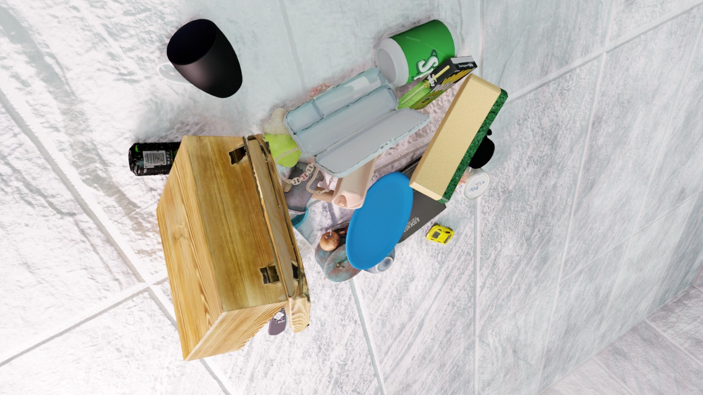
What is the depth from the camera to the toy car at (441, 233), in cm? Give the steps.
Edges: (429, 230), (452, 238)
Physical span across the view ≈ 6.5 cm
Apparent span = √((452 - 429)² + (238 - 230)²) = 24 px
Focal length ≈ 500 px
Distance = focal length · physical span / apparent span = 500 · 6.5 / 24 = 135.4 cm
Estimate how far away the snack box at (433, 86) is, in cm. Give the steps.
Edges: (399, 109), (470, 55)
Physical span across the view ≈ 16.9 cm
Apparent span = √((470 - 399)² + (109 - 55)²) = 89 px
Distance = focal length · physical span / apparent span = 500 · 16.9 / 89 = 94.9 cm
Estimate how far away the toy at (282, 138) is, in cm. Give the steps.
Edges: (273, 112), (292, 167)
Physical span across the view ≈ 10.5 cm
Apparent span = √((292 - 273)² + (167 - 112)²) = 58 px
Distance = focal length · physical span / apparent span = 500 · 10.5 / 58 = 90.5 cm
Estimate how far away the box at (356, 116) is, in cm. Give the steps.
Edges: (301, 152), (394, 92)
Physical span across the view ≈ 19.1 cm
Apparent span = √((394 - 301)² + (152 - 92)²) = 111 px
Distance = focal length · physical span / apparent span = 500 · 19.1 / 111 = 86.0 cm
